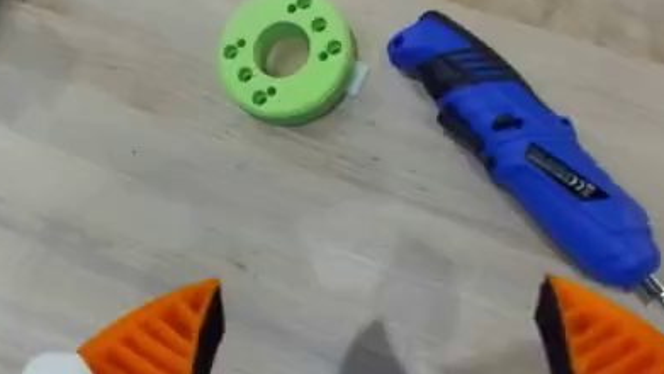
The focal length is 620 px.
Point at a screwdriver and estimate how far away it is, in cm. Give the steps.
Location: (523, 145)
Edge pixels: (509, 194), (575, 132)
Size in the image = sqrt((575 - 509)**2 + (194 - 132)**2) = 91 px
Real size ~ 4.9 cm
Distance = focal length * real size / size in the image = 620 * 4.9 / 91 = 33.4 cm
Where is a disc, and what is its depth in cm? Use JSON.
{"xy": [286, 55], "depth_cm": 41.8}
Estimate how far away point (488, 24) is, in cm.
40.3
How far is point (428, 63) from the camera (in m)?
0.368
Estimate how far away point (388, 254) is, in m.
0.394
